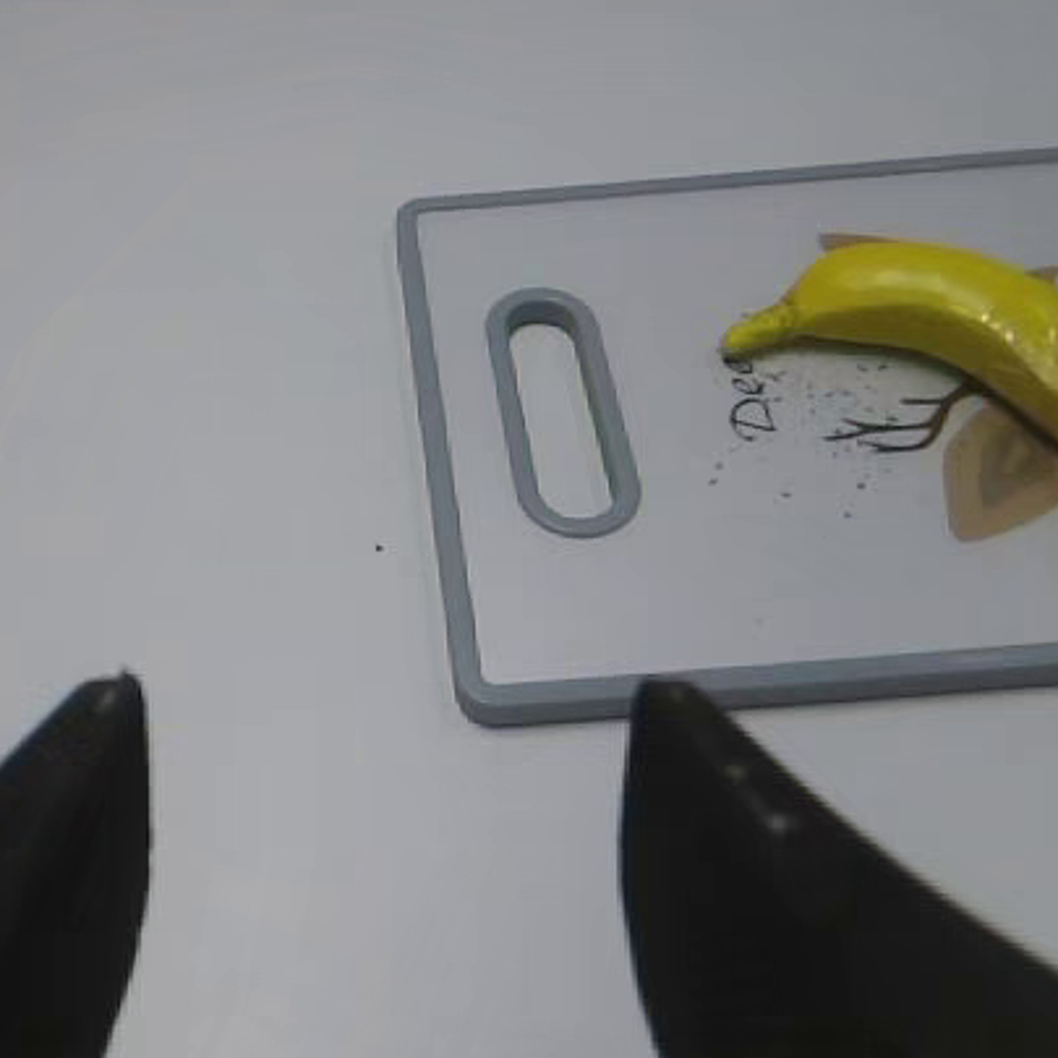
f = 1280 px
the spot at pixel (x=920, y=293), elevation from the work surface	3.1 cm
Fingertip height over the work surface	22.4 cm
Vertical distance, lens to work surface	33.6 cm
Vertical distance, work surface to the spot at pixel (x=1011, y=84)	0.0 cm
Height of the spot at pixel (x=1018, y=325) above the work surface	3.1 cm
